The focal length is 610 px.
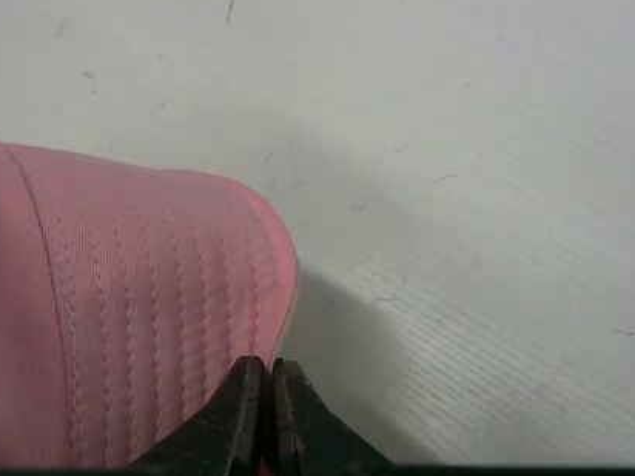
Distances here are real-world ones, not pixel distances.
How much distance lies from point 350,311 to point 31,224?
135 millimetres

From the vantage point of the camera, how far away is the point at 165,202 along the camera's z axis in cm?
16.8

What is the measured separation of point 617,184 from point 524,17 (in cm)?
8.4

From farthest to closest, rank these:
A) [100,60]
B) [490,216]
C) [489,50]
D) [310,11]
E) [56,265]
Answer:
[100,60], [310,11], [489,50], [490,216], [56,265]

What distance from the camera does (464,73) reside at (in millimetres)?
271

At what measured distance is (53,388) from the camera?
0.137 m

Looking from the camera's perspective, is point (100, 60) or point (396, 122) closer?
point (396, 122)

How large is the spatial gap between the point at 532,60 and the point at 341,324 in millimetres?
135

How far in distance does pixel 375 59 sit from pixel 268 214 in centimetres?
14.2

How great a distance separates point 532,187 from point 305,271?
96 mm

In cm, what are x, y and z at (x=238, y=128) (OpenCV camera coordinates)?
(-3.8, -5.2, 29.2)

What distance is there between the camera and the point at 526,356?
0.227 m

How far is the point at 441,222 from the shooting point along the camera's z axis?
0.826 feet

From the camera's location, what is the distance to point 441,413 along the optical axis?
8.95 inches

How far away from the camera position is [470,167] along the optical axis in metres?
0.256

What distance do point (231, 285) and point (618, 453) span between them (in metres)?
0.149

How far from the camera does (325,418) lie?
100 millimetres

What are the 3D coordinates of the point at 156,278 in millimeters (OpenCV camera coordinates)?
(-41, 10, 151)

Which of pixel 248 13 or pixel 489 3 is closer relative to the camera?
pixel 489 3

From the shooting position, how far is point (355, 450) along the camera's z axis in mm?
86

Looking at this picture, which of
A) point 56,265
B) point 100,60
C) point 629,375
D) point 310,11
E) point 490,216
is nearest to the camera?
point 56,265

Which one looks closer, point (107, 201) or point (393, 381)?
point (107, 201)

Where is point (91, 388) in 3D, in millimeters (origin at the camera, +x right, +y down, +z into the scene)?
(-54, 36, 139)
